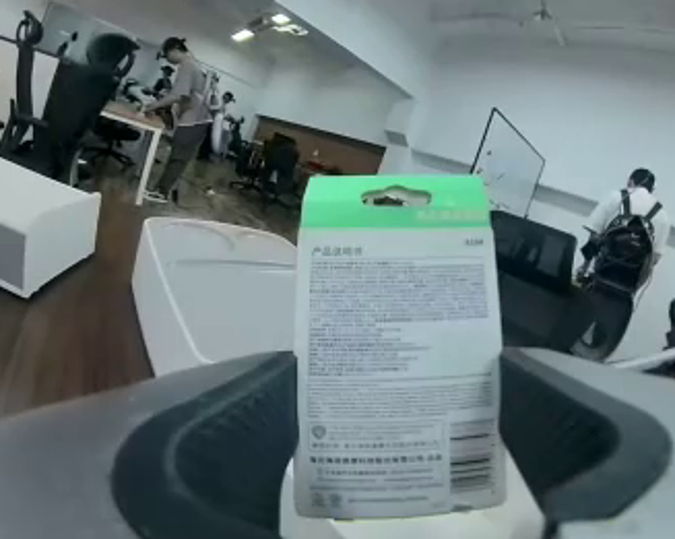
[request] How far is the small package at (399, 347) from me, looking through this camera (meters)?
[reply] 0.097 m
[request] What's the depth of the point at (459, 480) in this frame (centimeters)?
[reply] 8.9 cm
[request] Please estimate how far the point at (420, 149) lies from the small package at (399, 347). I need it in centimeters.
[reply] 383.0 cm
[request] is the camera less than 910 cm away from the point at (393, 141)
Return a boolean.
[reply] True
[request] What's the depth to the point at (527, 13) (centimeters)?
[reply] 208.0 cm
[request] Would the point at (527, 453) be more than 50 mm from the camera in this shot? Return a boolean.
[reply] True
